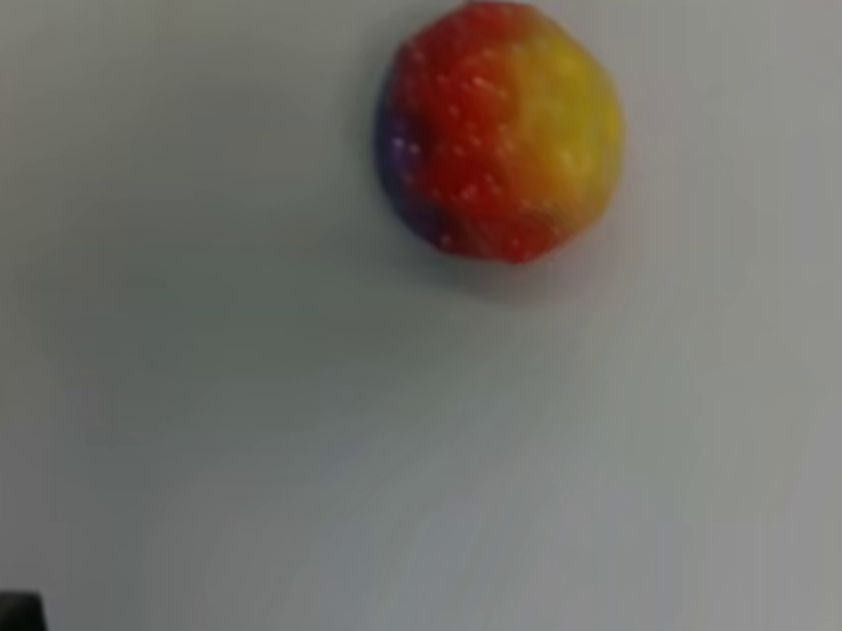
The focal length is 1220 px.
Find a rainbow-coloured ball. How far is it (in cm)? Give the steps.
Position in the image: (500, 128)
Endpoints: (490, 260), (507, 3)
Apparent size = sqrt((507 - 490)**2 + (260 - 3)**2) = 258 px
Actual size ~ 6.8 cm
Depth = focal length * actual size / apparent size = 1220 * 6.8 / 258 = 32.2 cm
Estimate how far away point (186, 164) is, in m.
0.363
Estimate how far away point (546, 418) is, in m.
0.339
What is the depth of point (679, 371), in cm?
33.7
